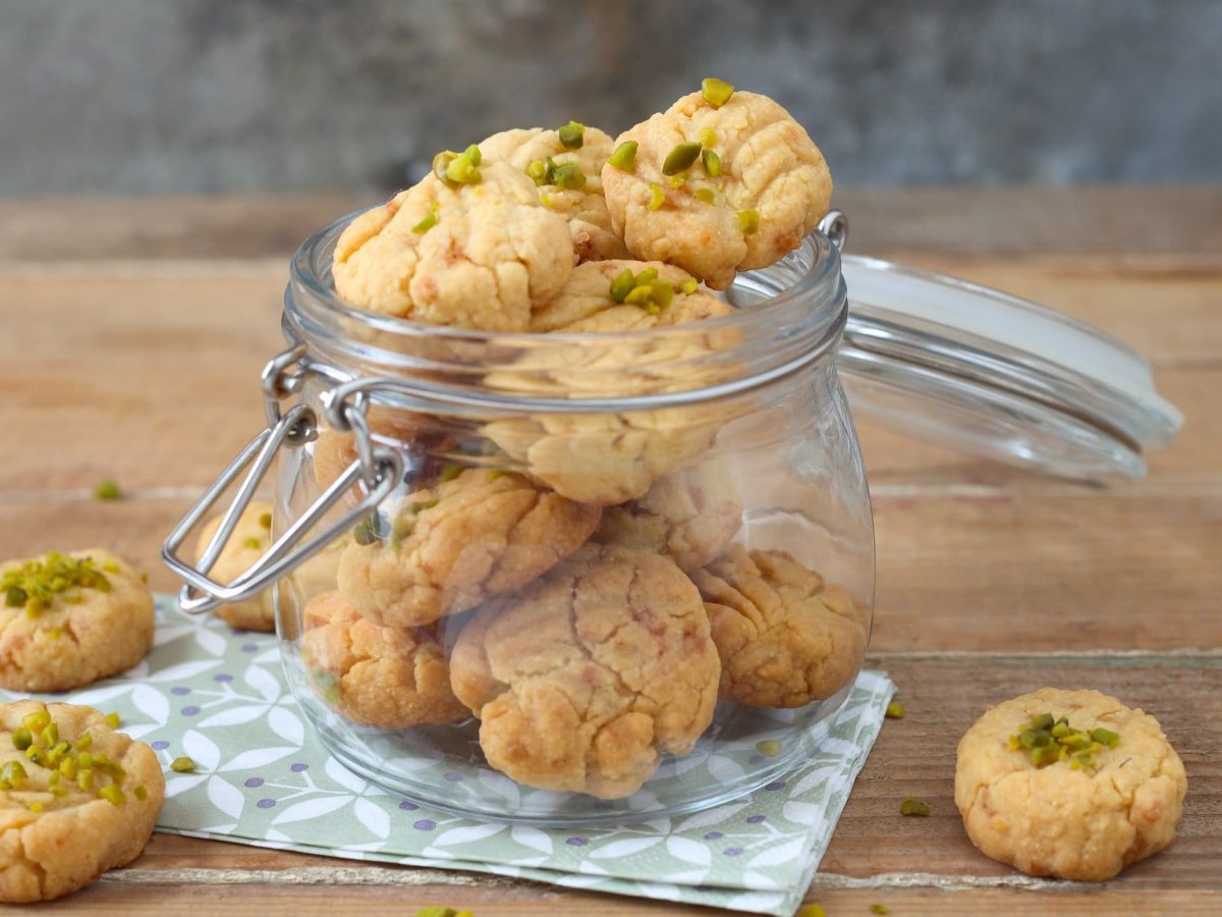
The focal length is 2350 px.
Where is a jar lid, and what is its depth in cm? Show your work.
Position in the image: (995, 374)
Edges: (848, 320), (1171, 438)
Span in pixels = √((1171 - 848)² + (438 - 320)²) = 344 px
Real span ≈ 7.5 cm
Depth = focal length · real span / span in pixels = 2350 · 7.5 / 344 = 51.2 cm
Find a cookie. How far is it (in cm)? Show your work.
Position in the image: (589, 673)
Edges: (479, 733), (704, 612)
Span in pixels = √((704 - 479)² + (733 - 612)²) = 255 px
Real span ≈ 4.3 cm
Depth = focal length · real span / span in pixels = 2350 · 4.3 / 255 = 39.6 cm
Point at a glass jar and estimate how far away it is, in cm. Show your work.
Position in the image: (625, 522)
Edges: (185, 603), (1147, 375)
Span in pixels = √((1147 - 185)² + (603 - 375)²) = 989 px
Real span ≈ 17.3 cm
Depth = focal length · real span / span in pixels = 2350 · 17.3 / 989 = 41.1 cm
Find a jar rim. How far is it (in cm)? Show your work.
Position in the image: (759, 329)
Edges: (289, 329), (842, 329)
Span in pixels = 842 - 289 = 553 px
Real span ≈ 9.5 cm
Depth = focal length · real span / span in pixels = 2350 · 9.5 / 553 = 40.4 cm
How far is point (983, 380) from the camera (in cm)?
50.4
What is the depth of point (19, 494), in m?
0.575
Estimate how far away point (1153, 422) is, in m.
0.526
